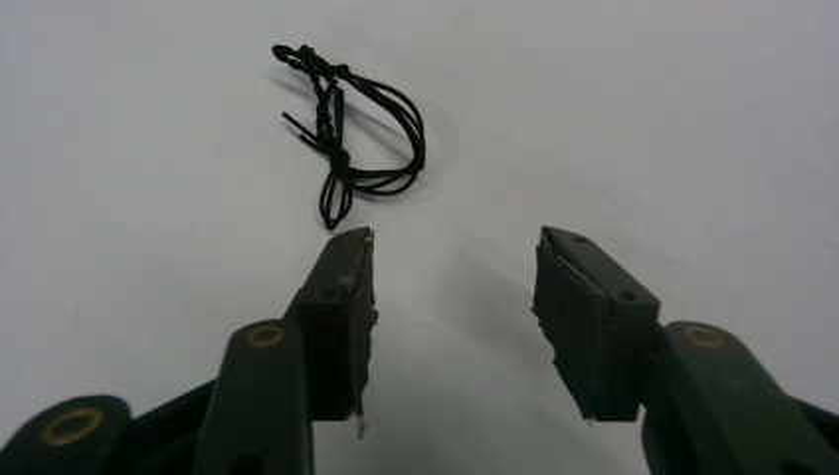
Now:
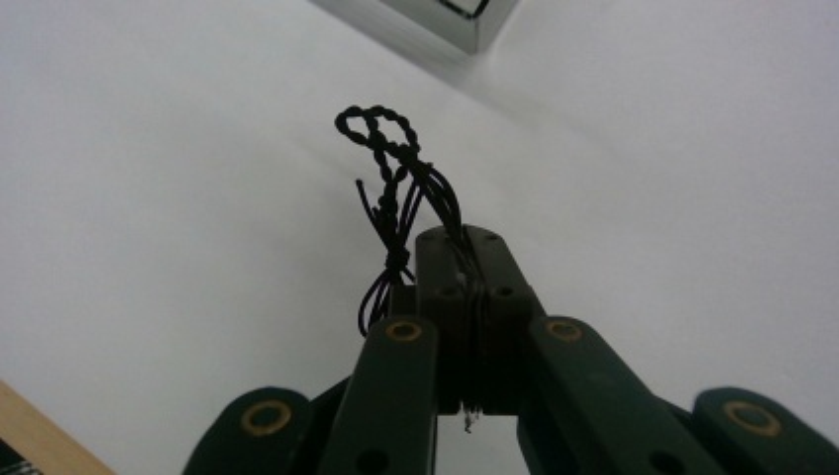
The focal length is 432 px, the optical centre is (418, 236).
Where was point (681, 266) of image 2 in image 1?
[675, 125]
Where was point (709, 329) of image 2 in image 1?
[720, 192]
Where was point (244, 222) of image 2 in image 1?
[178, 93]
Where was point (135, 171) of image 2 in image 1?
[65, 45]
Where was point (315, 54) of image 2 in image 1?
out of view
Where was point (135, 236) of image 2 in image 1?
[42, 111]
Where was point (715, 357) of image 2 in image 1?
[734, 224]
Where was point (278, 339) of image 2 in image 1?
[190, 223]
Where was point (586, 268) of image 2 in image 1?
[569, 129]
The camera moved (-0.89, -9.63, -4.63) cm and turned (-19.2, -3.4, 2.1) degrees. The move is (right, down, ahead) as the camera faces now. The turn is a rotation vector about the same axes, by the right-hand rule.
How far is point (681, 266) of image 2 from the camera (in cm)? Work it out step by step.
Same point in image 1: (675, 125)
Lens distortion: small
Corrected for the turn = (675, 125) rotated by (19.2, 3.4, -2.1) degrees = (752, -74)
Disparity in y = -74 - 266 = -340 px
Pixels from centre = -74 - 236 = -310 px
Depth = (focal length × move down - pixels from centre × move ahead) / disparity = (432 × (-9.63) - (-310) × (-4.63)) / (-340) = (-4160.16 - 1435.3) / (-340) = -5595.46 / (-340) = 16.5 cm
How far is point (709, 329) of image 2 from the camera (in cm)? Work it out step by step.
Same point in image 1: (720, 192)
Lens distortion: small
Corrected for the turn = (720, 192) rotated by (19.2, 3.4, -2.1) degrees = (790, 14)
Disparity in y = 14 - 329 = -315 px
Pixels from centre = 14 - 236 = -222 px
Depth = (focal length × move down - pixels from centre × move ahead) / disparity = (432 × (-9.63) - (-222) × (-4.63)) / (-315) = (-4160.16 - 1027.86) / (-315) = -5188.02 / (-315) = 16.5 cm
